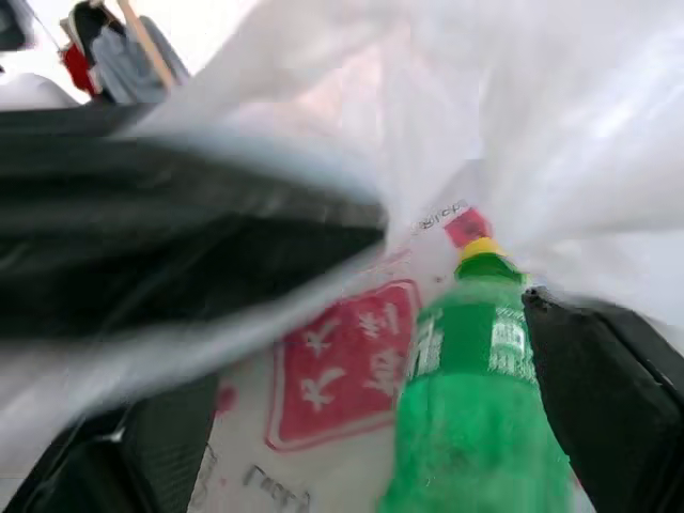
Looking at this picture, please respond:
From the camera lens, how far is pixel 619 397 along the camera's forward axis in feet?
0.216

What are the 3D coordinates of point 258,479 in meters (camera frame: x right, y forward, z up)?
(-0.034, 0.179, -0.095)

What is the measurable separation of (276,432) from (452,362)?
9.2cm

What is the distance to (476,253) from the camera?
0.197 metres

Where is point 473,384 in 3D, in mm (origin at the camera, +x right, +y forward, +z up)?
(45, 139, -42)

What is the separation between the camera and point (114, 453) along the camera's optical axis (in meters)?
0.061

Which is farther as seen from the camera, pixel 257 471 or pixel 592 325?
pixel 257 471

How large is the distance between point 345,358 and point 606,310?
14.5 centimetres

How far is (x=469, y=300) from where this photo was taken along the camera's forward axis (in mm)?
165

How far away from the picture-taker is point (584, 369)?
75 mm

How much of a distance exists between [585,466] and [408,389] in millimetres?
82

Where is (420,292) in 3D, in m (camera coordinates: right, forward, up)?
(0.042, 0.211, -0.018)

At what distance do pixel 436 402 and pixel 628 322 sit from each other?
0.082 m

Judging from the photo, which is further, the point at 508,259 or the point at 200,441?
the point at 508,259

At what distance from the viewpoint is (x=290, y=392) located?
0.665 feet

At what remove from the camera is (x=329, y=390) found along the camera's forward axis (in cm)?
19.8

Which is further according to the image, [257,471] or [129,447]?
[257,471]

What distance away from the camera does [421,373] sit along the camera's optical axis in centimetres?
15.3

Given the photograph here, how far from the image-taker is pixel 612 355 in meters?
0.067

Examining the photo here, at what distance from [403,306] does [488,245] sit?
0.052 m
